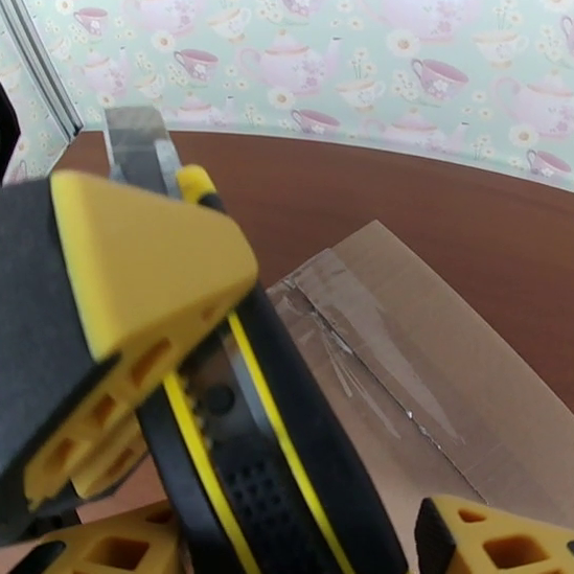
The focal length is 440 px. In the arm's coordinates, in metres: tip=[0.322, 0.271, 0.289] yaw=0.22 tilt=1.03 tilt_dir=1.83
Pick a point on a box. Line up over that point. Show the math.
Box: pixel (442, 411)
Spot straight below the gripper: (332, 507)
Gap right in the picture ≈ 0.049 m
Gap up in the picture ≈ 0.050 m
Picture right, in the arm's axes = (cos(yaw), sin(yaw)) = (cos(0.22), sin(0.22)) = (0.976, 0.218)
Picture up, in the arm's axes = (-sin(yaw), cos(yaw)) = (-0.218, 0.976)
Move = gap right × picture right + gap up × picture up = 0.049 × (0.976, 0.218) + 0.050 × (-0.218, 0.976) = (0.037, 0.059) m
New position = tip + move = (0.322, 0.271) + (0.037, 0.059) = (0.359, 0.330) m
Length of the move = √(0.037² + 0.059²) = 0.070 m
Lined up before the move (within 0.02 m)? 0.070 ≥ 0.02, so no
